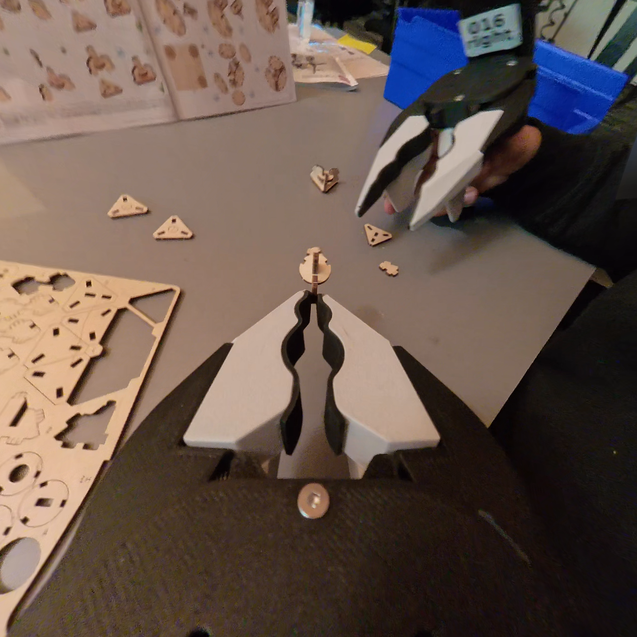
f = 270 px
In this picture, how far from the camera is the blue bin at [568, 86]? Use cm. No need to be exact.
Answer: 29 centimetres
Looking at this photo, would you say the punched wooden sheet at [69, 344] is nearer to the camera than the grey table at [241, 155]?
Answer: Yep
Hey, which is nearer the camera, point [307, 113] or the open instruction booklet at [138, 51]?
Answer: The open instruction booklet at [138, 51]
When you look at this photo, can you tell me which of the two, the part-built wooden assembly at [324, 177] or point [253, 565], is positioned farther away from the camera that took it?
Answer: The part-built wooden assembly at [324, 177]
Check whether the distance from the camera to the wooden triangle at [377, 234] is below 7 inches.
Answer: Nope
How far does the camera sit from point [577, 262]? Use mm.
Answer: 303 millimetres
